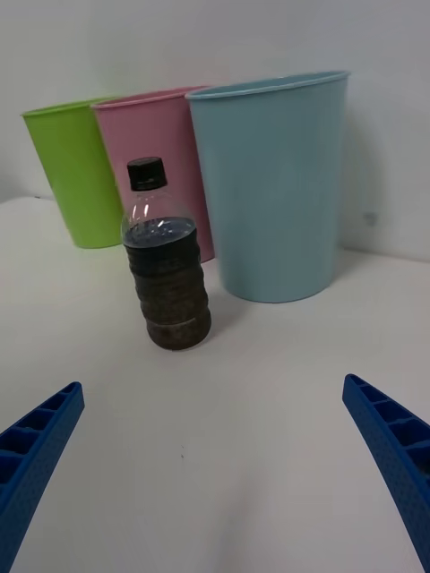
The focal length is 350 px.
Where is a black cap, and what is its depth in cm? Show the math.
Position in the image: (145, 174)
Edges: (129, 177), (164, 170)
Span in the image = √((164 - 129)² + (177 - 170)²) = 36 px
Real span ≈ 3.0 cm
Distance from the camera = focal length · real span / span in the image = 350 · 3.0 / 36 = 29.2 cm
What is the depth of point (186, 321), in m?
0.344
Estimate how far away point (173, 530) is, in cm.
22.0
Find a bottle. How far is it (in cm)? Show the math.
Position in the image: (161, 247)
Edges: (140, 158), (187, 348)
Span in the image = √((187 - 140)² + (348 - 158)²) = 196 px
Real span ≈ 18.4 cm
Distance from the camera = focal length · real span / span in the image = 350 · 18.4 / 196 = 32.9 cm
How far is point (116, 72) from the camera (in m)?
0.578
